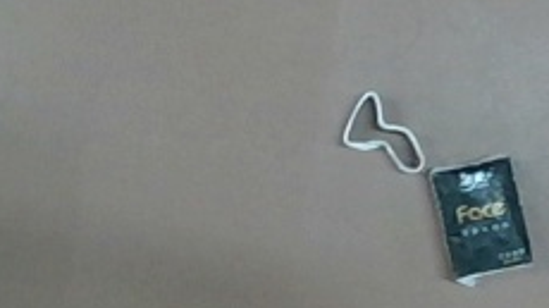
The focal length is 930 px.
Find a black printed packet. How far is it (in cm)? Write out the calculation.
Position in the image: (478, 206)
Edges: (469, 164), (494, 273)
Span in pixels = sqrt((494 - 469)^2 + (273 - 164)^2) = 112 px
True span: about 7.4 cm
Distance from the camera = focal length * true span / span in pixels = 930 * 7.4 / 112 = 61.4 cm
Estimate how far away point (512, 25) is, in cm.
62.2
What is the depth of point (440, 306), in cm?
63.4
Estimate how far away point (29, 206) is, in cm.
63.4
